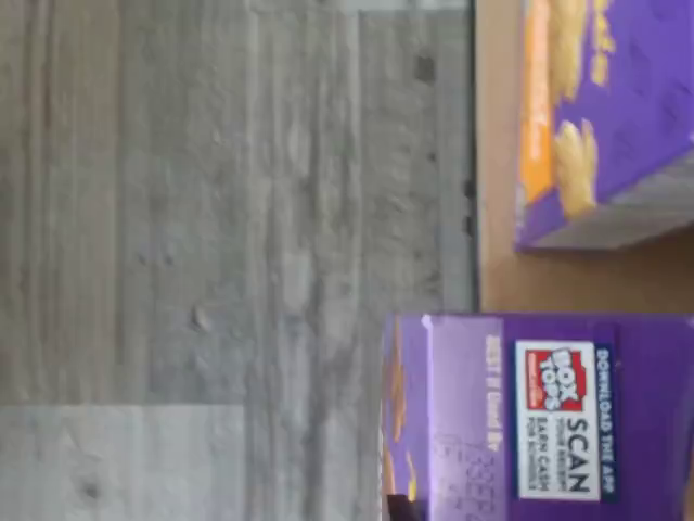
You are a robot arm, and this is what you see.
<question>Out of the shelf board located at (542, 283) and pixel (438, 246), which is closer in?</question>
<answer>The shelf board located at (542, 283)</answer>
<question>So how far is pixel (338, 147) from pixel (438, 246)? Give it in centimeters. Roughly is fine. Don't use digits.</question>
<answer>Nine centimetres</answer>
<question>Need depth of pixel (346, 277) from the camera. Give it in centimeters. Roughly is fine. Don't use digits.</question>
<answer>Forty-one centimetres</answer>
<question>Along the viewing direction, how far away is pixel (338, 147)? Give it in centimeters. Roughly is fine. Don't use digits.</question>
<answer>Forty-two centimetres</answer>
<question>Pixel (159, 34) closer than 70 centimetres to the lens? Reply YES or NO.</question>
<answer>YES</answer>
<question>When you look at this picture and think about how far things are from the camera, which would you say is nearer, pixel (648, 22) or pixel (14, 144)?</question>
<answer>Pixel (648, 22)</answer>
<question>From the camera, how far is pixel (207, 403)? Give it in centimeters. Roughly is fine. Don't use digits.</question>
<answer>Forty-one centimetres</answer>
